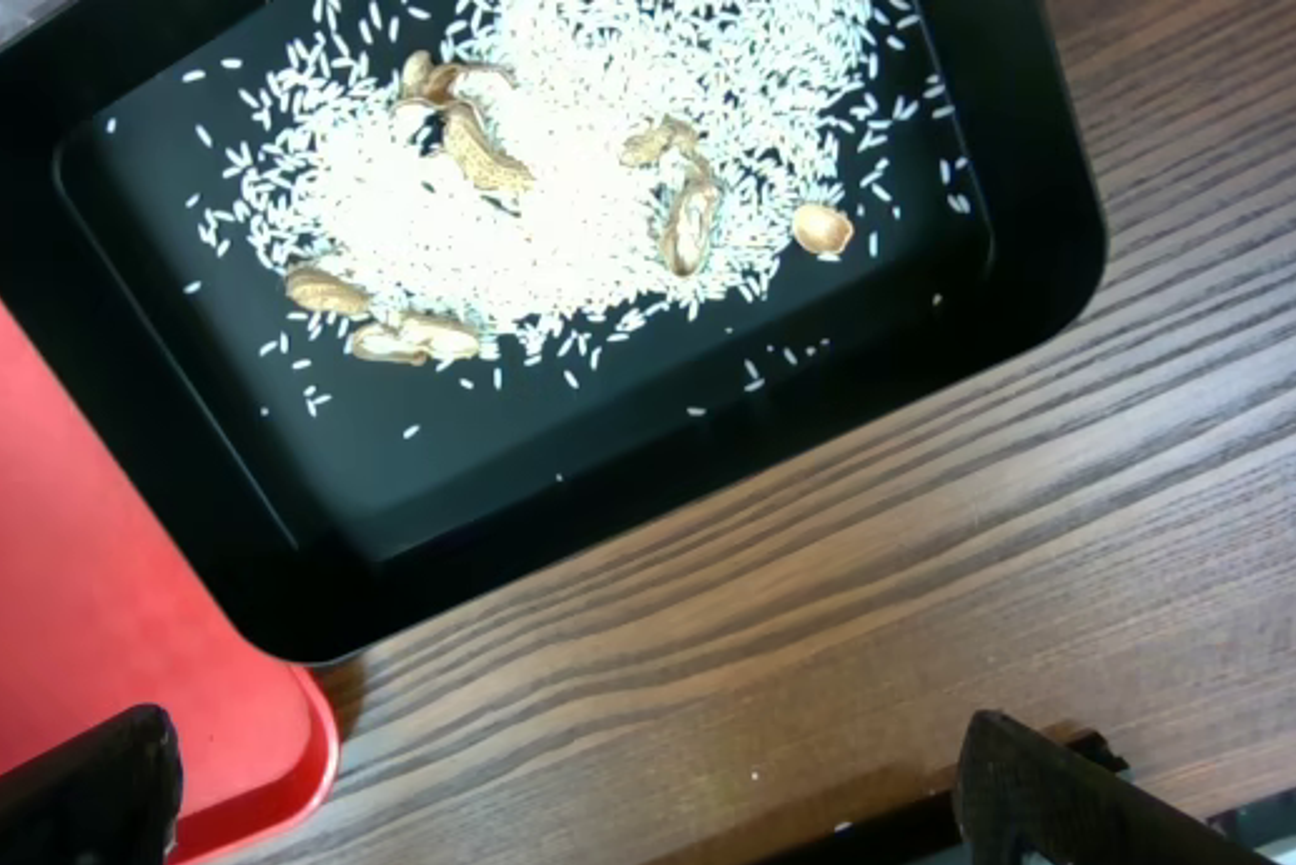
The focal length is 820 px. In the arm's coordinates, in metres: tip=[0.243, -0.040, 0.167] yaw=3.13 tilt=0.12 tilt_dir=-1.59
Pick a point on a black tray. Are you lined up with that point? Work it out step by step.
Black tray: pixel (825, 377)
Going straight down, the gripper lands at: (569, 390)
Offset right in the image: about 0.080 m
Offset up in the image: about 0.006 m
Image right, in the arm's axes = (cos(yaw), sin(yaw)) = (cos(3.13), sin(3.13)) = (-1.000, 0.012)
Image up, in the arm's axes = (-sin(yaw), cos(yaw)) = (-0.012, -1.000)
Move = offset right * image right + offset up * image up = 0.080 * (-1.000, 0.012) + 0.006 * (-0.012, -1.000) = (-0.080, -0.005) m
Goal = tip + move = (0.243, -0.040) + (-0.080, -0.005) = (0.163, -0.045) m
Length of the move = sqrt((-0.080)^2 + (-0.005)^2) = 0.080 m
Lined up (within 0.02 m)? 0.080 >= 0.02, so no
